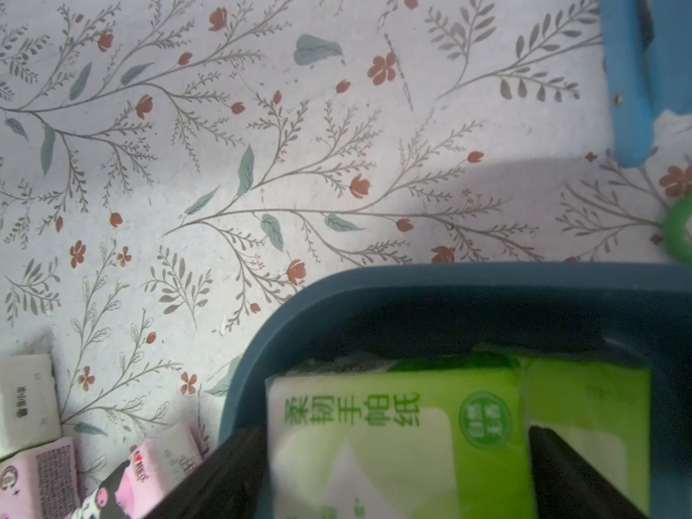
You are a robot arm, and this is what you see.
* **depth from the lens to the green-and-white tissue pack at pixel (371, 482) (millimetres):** 85
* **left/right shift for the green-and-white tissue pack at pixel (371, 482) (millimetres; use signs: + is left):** 6
